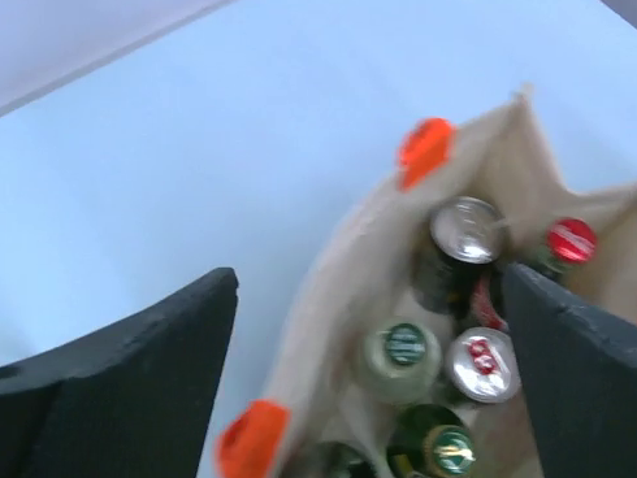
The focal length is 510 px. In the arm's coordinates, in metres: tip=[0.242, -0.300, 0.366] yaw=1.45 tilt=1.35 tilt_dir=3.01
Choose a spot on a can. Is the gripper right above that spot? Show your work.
Can: pixel (464, 240)
Spot straight below the gripper: (365, 388)
Offset right in the image: about 0.074 m
Offset up in the image: about 0.104 m
Image right, in the arm's axes = (cos(yaw), sin(yaw)) = (cos(1.45), sin(1.45)) = (0.121, 0.993)
Image up, in the arm's axes = (-sin(yaw), cos(yaw)) = (-0.993, 0.121)
Move = offset right * image right + offset up * image up = 0.074 * (0.121, 0.993) + 0.104 * (-0.993, 0.121) = (-0.094, 0.086) m
Target = tip + move = (0.242, -0.300) + (-0.094, 0.086) = (0.148, -0.214) m
Length of the move = sqrt((-0.094)^2 + 0.086^2) = 0.127 m
Lined up (within 0.02 m)? 0.127 >= 0.02, so no
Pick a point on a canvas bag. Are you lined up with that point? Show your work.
Canvas bag: pixel (498, 163)
Spot straight below the gripper: (365, 388)
Offset right in the image: about 0.093 m
Offset up in the image: about 0.141 m
Image right, in the arm's axes = (cos(yaw), sin(yaw)) = (cos(1.45), sin(1.45)) = (0.121, 0.993)
Image up, in the arm's axes = (-sin(yaw), cos(yaw)) = (-0.993, 0.121)
Move = offset right * image right + offset up * image up = 0.093 * (0.121, 0.993) + 0.141 * (-0.993, 0.121) = (-0.129, 0.109) m
Target = tip + move = (0.242, -0.300) + (-0.129, 0.109) = (0.113, -0.191) m
Length of the move = sqrt((-0.129)^2 + 0.109^2) = 0.169 m
Lined up (within 0.02 m)? 0.169 >= 0.02, so no
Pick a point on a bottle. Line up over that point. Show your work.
Bottle: pixel (429, 452)
Spot straight below the gripper: (365, 388)
Offset right in the image: about 0.037 m
Offset up in the image: about -0.043 m
Image right, in the arm's axes = (cos(yaw), sin(yaw)) = (cos(1.45), sin(1.45)) = (0.121, 0.993)
Image up, in the arm's axes = (-sin(yaw), cos(yaw)) = (-0.993, 0.121)
Move = offset right * image right + offset up * image up = 0.037 * (0.121, 0.993) + (-0.043) * (-0.993, 0.121) = (0.047, 0.032) m
Target = tip + move = (0.242, -0.300) + (0.047, 0.032) = (0.289, -0.268) m
Length of the move = sqrt(0.047^2 + 0.032^2) = 0.057 m
Lined up before the move (within 0.02 m)? 0.057 >= 0.02, so no
